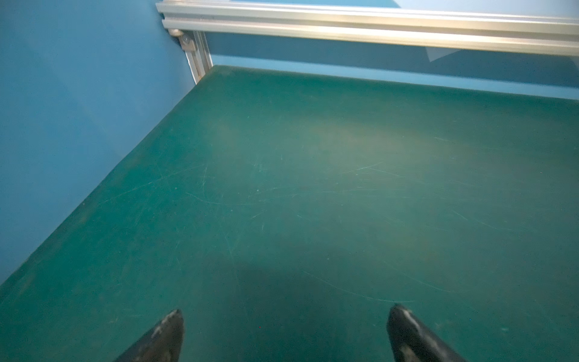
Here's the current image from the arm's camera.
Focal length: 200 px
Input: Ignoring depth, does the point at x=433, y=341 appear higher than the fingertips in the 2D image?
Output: No.
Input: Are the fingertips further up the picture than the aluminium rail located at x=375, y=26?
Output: No.
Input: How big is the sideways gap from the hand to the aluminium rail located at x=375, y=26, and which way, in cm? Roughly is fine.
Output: Right 12 cm.
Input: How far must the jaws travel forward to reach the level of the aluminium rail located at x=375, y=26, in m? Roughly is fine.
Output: About 0.27 m.
